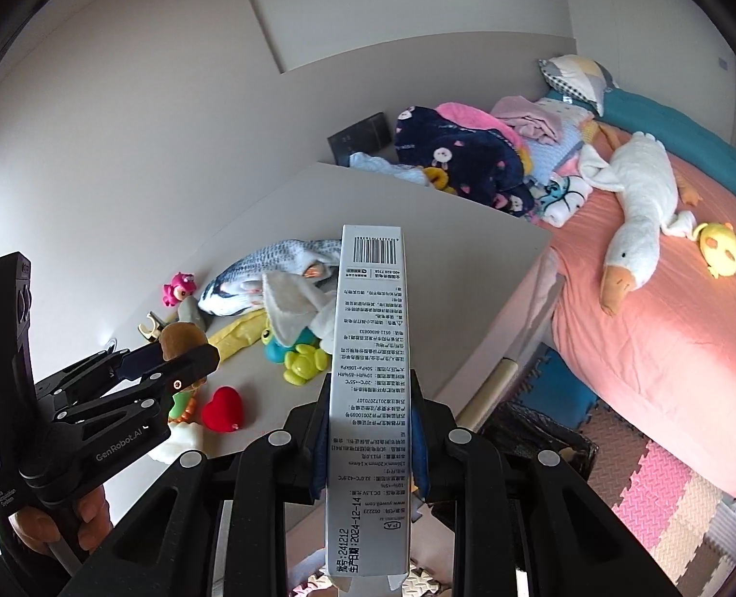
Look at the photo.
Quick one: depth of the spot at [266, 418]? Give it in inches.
About 9.9 inches.

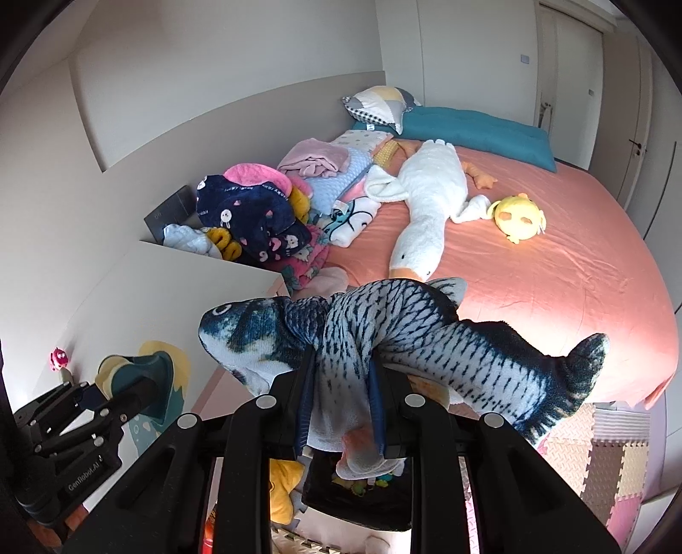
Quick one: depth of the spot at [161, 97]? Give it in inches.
About 17.4 inches.

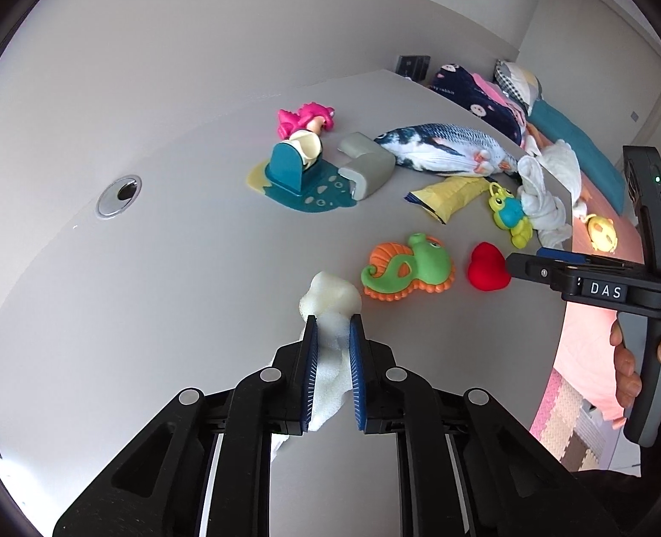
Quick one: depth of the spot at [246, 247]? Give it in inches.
About 8.0 inches.

